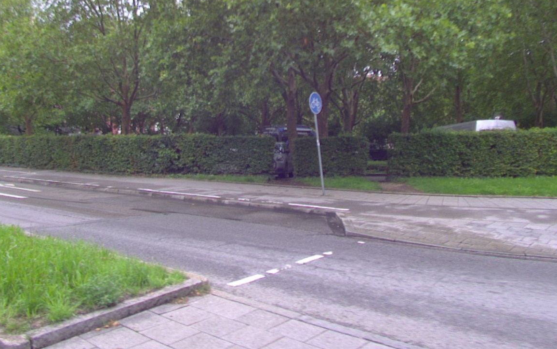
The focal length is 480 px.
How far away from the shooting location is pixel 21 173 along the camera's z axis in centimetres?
2586

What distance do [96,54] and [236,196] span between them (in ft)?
38.8

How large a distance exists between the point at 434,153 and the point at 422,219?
8785 mm

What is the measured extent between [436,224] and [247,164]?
34.9 ft

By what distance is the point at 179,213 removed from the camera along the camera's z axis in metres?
11.5

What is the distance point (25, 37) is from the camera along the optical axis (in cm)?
2535

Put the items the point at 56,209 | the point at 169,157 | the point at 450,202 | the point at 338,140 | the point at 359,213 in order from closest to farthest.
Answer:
the point at 359,213
the point at 56,209
the point at 450,202
the point at 338,140
the point at 169,157

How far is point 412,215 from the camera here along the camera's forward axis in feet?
35.1

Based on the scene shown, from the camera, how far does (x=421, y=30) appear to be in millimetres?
11497

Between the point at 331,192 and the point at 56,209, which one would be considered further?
the point at 331,192

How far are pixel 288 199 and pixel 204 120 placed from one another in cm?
4683

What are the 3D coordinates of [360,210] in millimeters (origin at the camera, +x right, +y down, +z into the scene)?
(1842, 788, 11236)

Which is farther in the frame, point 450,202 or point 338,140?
point 338,140

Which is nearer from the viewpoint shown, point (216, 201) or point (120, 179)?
point (216, 201)

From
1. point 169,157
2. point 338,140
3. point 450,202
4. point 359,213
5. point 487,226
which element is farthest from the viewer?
point 169,157

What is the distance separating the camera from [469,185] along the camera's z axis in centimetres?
1473

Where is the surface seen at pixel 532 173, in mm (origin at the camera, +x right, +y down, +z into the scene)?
(9206, -96, 18278)

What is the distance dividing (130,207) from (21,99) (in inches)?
609

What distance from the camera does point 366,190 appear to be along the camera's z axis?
14.9 m

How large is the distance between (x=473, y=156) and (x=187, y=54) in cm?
1126

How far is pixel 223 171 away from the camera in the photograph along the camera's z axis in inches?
776

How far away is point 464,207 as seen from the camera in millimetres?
11755

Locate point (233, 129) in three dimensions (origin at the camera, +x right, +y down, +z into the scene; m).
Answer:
(-5.45, -5.38, 58.00)
